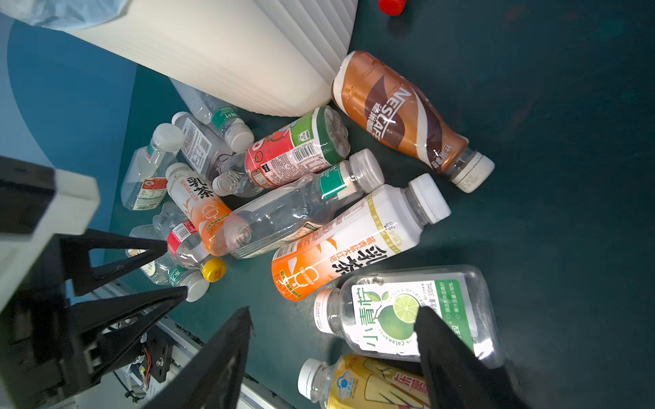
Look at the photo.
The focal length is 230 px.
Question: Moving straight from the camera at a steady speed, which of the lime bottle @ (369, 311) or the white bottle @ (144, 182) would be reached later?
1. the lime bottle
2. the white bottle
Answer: 2. the white bottle

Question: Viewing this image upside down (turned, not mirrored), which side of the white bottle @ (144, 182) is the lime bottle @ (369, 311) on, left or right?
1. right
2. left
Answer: 2. left

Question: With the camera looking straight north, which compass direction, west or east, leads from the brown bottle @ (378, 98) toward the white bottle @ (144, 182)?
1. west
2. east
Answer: 1. west

